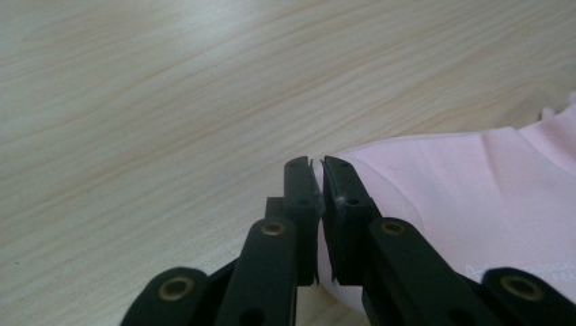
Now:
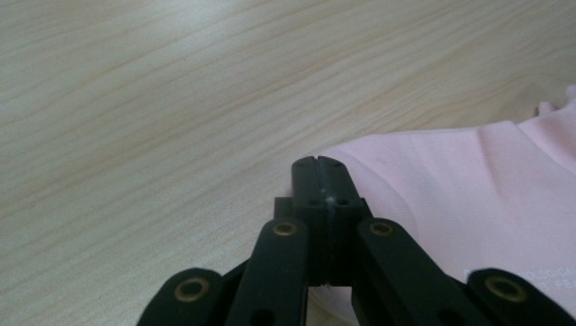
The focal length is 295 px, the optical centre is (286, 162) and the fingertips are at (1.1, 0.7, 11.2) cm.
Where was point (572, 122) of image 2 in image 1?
[570, 126]
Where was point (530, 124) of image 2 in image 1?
[531, 128]
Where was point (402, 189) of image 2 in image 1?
[408, 190]
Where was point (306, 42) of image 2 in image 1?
[325, 51]
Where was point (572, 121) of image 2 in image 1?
[570, 125]
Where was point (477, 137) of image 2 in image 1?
[481, 142]
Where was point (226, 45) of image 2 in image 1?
[252, 54]
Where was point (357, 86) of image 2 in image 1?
[372, 91]
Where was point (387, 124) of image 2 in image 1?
[398, 126]
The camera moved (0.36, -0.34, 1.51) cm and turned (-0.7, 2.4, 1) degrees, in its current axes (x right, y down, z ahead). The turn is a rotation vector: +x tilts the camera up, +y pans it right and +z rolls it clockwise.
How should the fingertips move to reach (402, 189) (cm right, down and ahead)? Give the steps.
Same point in image 1: (408, 190)
Lens distortion: small
Corrected for the turn = (408, 190) rotated by (0.7, -2.4, -1) degrees = (394, 184)
Disparity in x = 394 - 402 = -8 px, too small to triangulate
Depth: about 10.5 cm
Right of the camera = (x - centre x) * depth / focal length = (402 - 286) * 10.5 / 295 = 4.1 cm
Down from the camera = (y - centre y) * depth / focal length = (189 - 162) * 10.5 / 295 = 1.0 cm
Offset = (right, down, depth) - fingertips = (4.1, 1.0, 10.5) - (1.1, 0.7, 11.2) = (3.0, 0.3, -0.7) cm
Between the fingers? maybe
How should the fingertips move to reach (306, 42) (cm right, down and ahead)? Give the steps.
Same point in image 1: (325, 51)
Lens distortion: small
Corrected for the turn = (325, 51) rotated by (0.7, -2.4, -1) degrees = (311, 47)
Disparity in x = 311 - 306 = 5 px, too small to triangulate
Depth: about 15.3 cm
Right of the camera = (x - centre x) * depth / focal length = (306 - 286) * 15.3 / 295 = 1.0 cm
Down from the camera = (y - centre y) * depth / focal length = (42 - 162) * 15.3 / 295 = -6.2 cm
Offset = (right, down, depth) - fingertips = (1.0, -6.2, 15.3) - (1.1, 0.7, 11.2) = (-0.1, -6.9, 4.1) cm
Between the fingers? no
